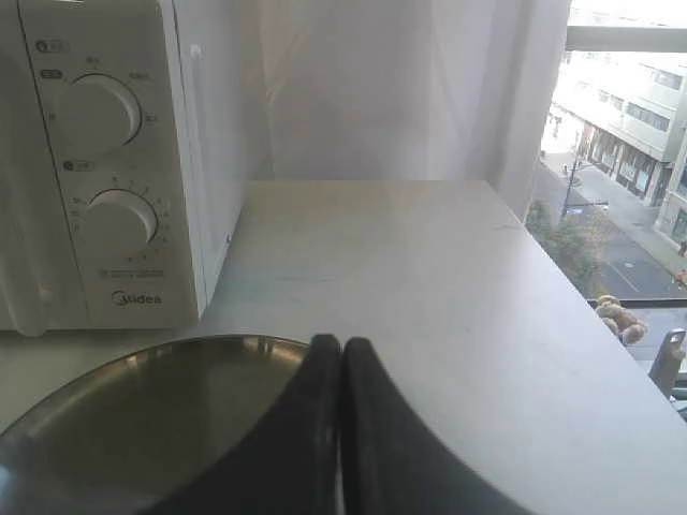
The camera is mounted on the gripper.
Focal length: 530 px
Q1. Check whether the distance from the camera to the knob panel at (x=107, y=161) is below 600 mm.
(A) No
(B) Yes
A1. B

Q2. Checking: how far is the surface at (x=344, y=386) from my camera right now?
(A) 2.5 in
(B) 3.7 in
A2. B

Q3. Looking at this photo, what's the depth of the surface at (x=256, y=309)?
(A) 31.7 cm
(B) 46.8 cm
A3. B

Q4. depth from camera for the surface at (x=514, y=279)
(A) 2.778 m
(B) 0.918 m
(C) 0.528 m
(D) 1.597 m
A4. C

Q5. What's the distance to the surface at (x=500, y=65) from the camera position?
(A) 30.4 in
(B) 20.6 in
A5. A

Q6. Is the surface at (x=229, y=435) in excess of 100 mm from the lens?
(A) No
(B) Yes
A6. B

